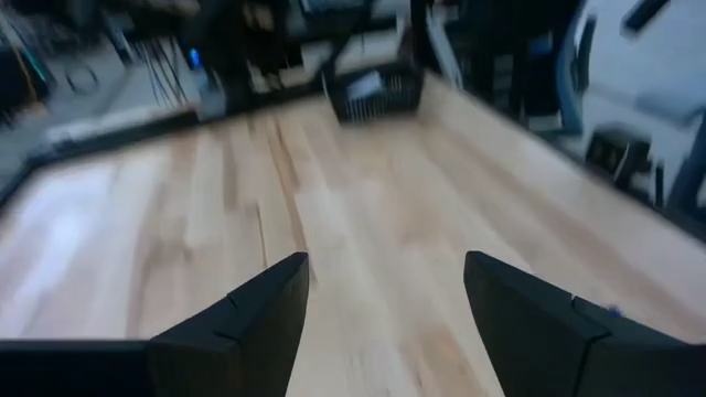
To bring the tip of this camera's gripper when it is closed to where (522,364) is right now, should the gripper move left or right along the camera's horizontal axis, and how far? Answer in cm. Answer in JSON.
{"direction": "right", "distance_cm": 2.6}

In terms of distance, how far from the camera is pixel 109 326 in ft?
1.062

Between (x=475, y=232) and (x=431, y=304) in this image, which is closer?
(x=431, y=304)

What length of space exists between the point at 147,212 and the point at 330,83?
13.79 inches

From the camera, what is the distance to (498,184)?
40.2 centimetres

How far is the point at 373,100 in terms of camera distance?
1.793 ft

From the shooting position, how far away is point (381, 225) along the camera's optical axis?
377 millimetres

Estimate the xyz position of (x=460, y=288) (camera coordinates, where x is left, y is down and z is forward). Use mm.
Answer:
(-88, 73, 302)

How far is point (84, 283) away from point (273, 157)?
0.270 meters

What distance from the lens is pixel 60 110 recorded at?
3.271 meters

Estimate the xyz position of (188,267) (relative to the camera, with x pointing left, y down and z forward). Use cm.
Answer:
(17.5, 6.8, 36.9)

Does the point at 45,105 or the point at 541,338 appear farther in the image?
the point at 45,105

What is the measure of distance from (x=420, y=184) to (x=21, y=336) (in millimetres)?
424

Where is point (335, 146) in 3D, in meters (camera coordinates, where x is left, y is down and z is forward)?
(0.030, -0.081, 0.523)

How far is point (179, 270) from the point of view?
368 mm

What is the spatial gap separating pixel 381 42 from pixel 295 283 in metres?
0.853

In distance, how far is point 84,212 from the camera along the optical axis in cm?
47.9

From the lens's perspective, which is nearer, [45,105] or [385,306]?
[385,306]

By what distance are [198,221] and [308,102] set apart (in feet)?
1.082

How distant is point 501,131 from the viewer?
19.19 inches

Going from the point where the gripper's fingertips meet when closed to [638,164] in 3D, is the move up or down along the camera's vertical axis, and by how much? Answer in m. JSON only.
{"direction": "up", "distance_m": 0.056}

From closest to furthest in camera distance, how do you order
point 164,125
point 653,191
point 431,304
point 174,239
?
1. point 431,304
2. point 653,191
3. point 174,239
4. point 164,125

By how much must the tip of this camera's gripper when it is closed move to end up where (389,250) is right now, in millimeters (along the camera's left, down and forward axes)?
(-23, 28, 237)

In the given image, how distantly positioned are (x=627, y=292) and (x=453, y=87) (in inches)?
17.45

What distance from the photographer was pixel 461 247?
13.29 inches

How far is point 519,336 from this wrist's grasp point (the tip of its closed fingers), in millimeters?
42

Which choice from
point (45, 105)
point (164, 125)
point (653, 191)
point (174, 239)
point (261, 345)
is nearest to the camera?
point (261, 345)
